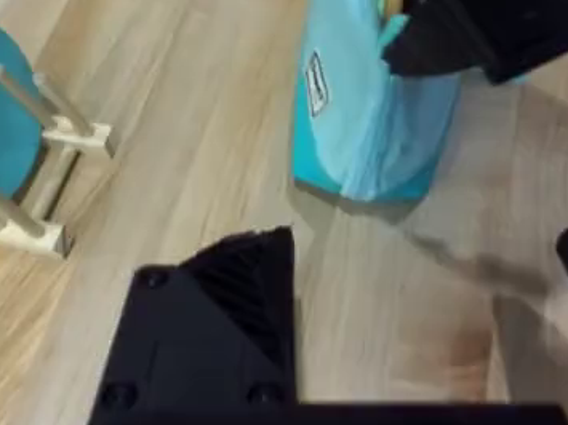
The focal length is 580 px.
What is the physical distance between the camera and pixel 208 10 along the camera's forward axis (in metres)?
0.403

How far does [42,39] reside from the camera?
1.353ft

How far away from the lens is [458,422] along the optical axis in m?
0.120

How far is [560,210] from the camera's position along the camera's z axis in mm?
310

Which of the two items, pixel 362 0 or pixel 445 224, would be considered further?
pixel 445 224

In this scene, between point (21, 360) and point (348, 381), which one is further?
point (21, 360)

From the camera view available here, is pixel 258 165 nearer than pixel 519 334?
No

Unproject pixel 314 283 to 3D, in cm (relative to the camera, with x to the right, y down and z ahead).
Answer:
(1.6, 3.8, 31.1)

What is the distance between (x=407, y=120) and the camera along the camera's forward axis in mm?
265

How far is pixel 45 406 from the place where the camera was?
0.302 metres

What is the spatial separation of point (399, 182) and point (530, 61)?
152 millimetres

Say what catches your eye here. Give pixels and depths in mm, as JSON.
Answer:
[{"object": "pouch", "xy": [373, 82], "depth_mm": 254}]

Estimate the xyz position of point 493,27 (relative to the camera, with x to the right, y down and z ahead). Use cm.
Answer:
(5.5, -4.8, 15.0)

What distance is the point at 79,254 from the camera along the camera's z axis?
0.337 meters

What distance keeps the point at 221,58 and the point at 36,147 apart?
12.9 cm

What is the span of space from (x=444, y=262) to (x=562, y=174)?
8.5 centimetres

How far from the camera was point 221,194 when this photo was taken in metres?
0.341

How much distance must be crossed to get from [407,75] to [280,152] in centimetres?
15.2
